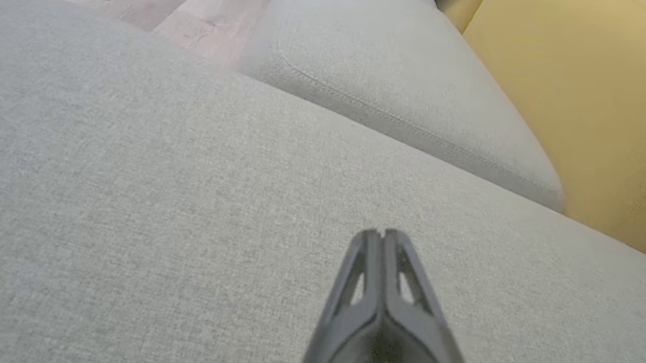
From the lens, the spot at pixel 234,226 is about 27.1 centimeters away.
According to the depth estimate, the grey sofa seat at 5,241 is 21.3 centimeters from the camera.
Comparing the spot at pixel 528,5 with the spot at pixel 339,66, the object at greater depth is the spot at pixel 528,5.
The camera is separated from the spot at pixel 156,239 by 24.3 centimeters.
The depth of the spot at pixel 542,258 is 39.2 centimeters.
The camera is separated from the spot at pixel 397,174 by 40.8 centimeters.
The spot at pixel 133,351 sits 19.6 centimeters from the camera.
